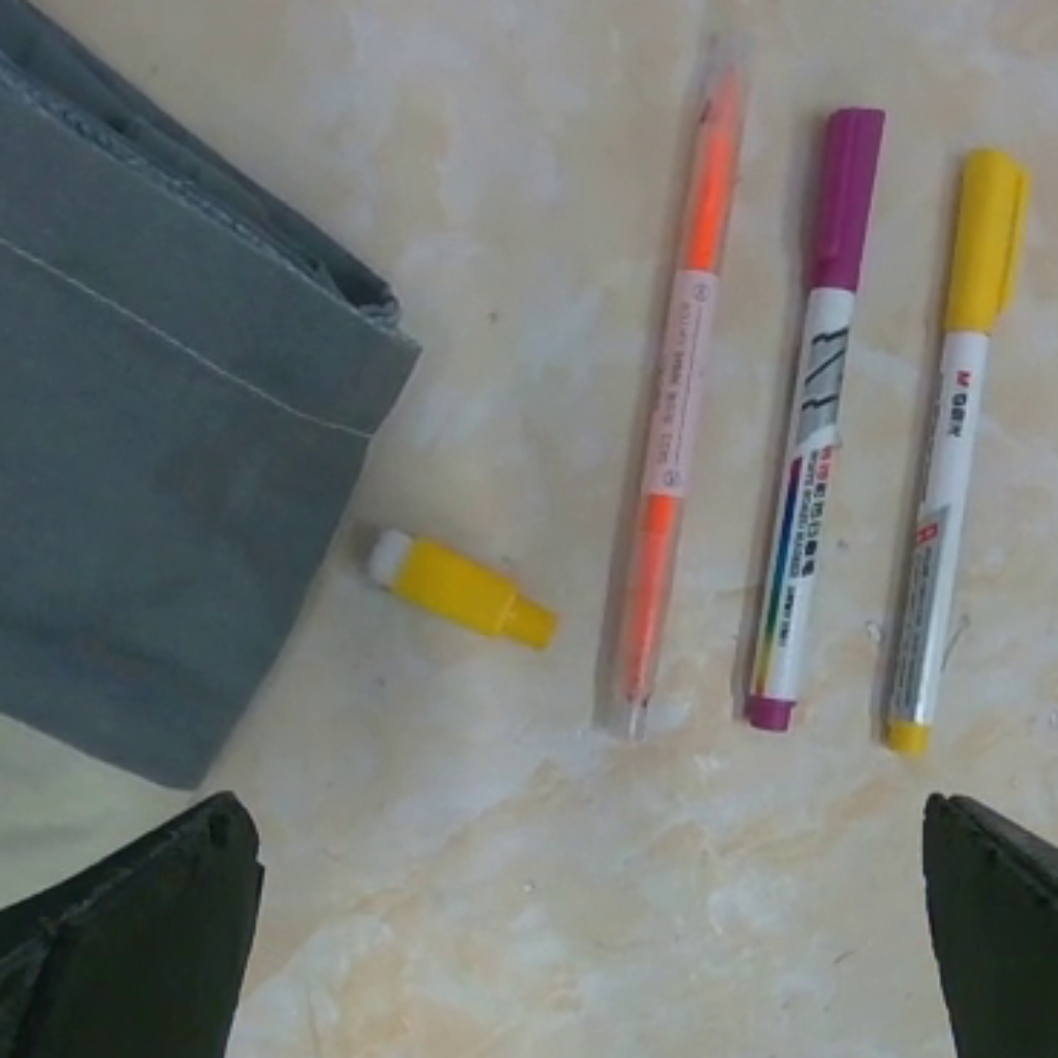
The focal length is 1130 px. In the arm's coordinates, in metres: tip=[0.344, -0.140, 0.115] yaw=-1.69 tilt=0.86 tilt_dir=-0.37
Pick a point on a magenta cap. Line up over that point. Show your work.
Magenta cap: at (855, 133)
Going straight down, the gripper lands at: (474, 753)
Offset right in the picture ≈ 0.082 m
Offset up in the picture ≈ 0.136 m
Picture right, in the arm's axes = (cos(yaw), sin(yaw)) = (cos(-1.69), sin(-1.69)) = (-0.119, -0.993)
Picture up, in the arm's axes = (-sin(yaw), cos(yaw)) = (0.993, -0.119)
Move = offset right × picture right + offset up × picture up = 0.082 × (-0.119, -0.993) + 0.136 × (0.993, -0.119) = (0.125, -0.098) m
New position = tip + move = (0.344, -0.140) + (0.125, -0.098) = (0.469, -0.238) m
Length of the move = √(0.125² + (-0.098)²) = 0.159 m
Already lined up (within 0.02 m)? 0.159 ≥ 0.02, so no
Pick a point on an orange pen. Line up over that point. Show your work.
Orange pen: at (723, 107)
Going straight down, the gripper lands at: (474, 753)
Offset right in the picture ≈ 0.054 m
Offset up in the picture ≈ 0.140 m
Picture right, in the arm's axes = (cos(yaw), sin(yaw)) = (cos(-1.69), sin(-1.69)) = (-0.119, -0.993)
Picture up, in the arm's axes = (-sin(yaw), cos(yaw)) = (0.993, -0.119)
Move = offset right × picture right + offset up × picture up = 0.054 × (-0.119, -0.993) + 0.140 × (0.993, -0.119) = (0.133, -0.070) m
New position = tip + move = (0.344, -0.140) + (0.133, -0.070) = (0.477, -0.210) m
Length of the move = √(0.133² + (-0.070)²) = 0.150 m
Already lined up (within 0.02 m)? 0.150 ≥ 0.02, so no
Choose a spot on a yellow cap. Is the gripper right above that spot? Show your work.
Yellow cap: at (990, 219)
Going straight down, the gripper lands at: (474, 753)
Offset right in the picture ≈ 0.118 m
Offset up in the picture ≈ 0.121 m
Picture right, in the arm's axes = (cos(yaw), sin(yaw)) = (cos(-1.69), sin(-1.69)) = (-0.119, -0.993)
Picture up, in the arm's axes = (-sin(yaw), cos(yaw)) = (0.993, -0.119)
Move = offset right × picture right + offset up × picture up = 0.118 × (-0.119, -0.993) + 0.121 × (0.993, -0.119) = (0.106, -0.132) m
New position = tip + move = (0.344, -0.140) + (0.106, -0.132) = (0.450, -0.272) m
Length of the move = √(0.106² + (-0.132)²) = 0.169 m
Lined up (within 0.02 m)? 0.169 ≥ 0.02, so no
